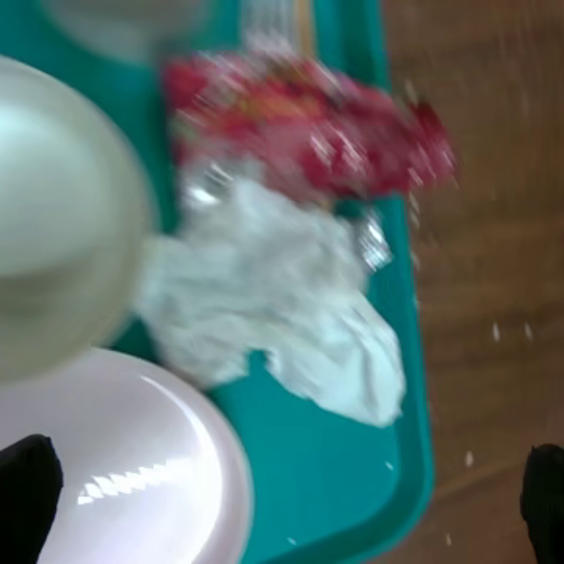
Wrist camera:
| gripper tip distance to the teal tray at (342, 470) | 228 mm |
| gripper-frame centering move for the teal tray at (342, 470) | right by 30 mm, down by 164 mm |
